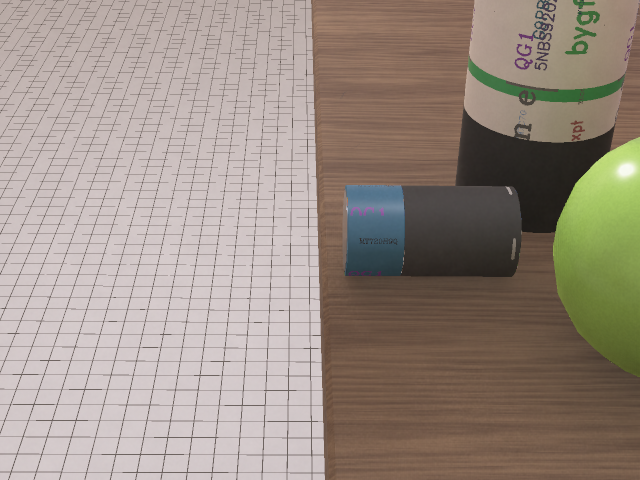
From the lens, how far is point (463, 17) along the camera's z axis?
604 mm

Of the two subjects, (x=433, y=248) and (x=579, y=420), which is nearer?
(x=579, y=420)

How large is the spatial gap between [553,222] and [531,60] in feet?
0.23

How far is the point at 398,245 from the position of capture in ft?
1.13

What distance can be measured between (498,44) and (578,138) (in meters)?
0.05

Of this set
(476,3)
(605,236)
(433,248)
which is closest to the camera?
(605,236)

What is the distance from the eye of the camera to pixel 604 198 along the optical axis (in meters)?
0.29

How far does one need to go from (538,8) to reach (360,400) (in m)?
0.15

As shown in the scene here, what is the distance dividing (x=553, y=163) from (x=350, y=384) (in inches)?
4.95

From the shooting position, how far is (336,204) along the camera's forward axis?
1.336 feet

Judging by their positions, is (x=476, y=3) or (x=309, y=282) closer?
(x=476, y=3)

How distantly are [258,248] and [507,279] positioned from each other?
1.70 meters

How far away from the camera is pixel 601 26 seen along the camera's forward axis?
348 millimetres

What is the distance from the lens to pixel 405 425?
0.30 m

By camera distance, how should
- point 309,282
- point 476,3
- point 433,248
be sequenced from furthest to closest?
point 309,282 → point 476,3 → point 433,248

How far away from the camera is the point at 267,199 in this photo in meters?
2.22

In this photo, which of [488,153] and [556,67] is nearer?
[556,67]

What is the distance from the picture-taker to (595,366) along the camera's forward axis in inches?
12.66

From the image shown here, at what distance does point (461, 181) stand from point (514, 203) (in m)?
0.06

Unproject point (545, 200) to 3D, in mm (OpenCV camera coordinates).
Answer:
(88, -15, 384)

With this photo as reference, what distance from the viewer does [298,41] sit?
305.7 centimetres

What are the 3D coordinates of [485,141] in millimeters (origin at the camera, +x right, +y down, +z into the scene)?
(64, -38, 383)

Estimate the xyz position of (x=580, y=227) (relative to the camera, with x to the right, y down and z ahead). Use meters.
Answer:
(0.077, -0.004, 0.294)
